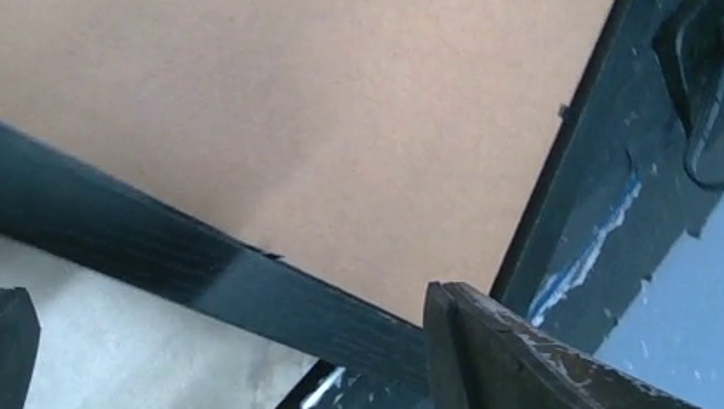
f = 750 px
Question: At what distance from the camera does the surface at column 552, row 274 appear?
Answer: 12.3 inches

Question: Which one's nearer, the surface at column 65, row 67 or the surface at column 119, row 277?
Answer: the surface at column 65, row 67

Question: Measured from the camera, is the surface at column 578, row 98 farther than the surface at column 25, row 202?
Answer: yes

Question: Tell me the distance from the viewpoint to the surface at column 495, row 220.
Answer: 10.7 inches

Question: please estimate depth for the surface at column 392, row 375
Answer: 10.3 inches

